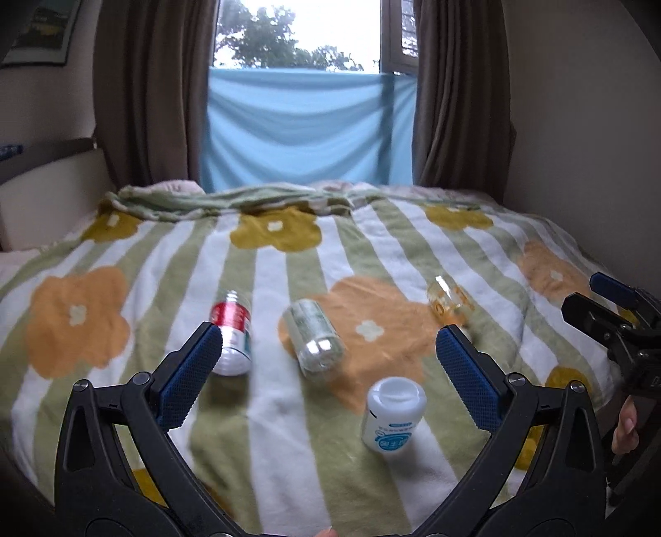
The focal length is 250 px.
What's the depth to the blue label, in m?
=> It's roughly 0.197 metres from the lens.
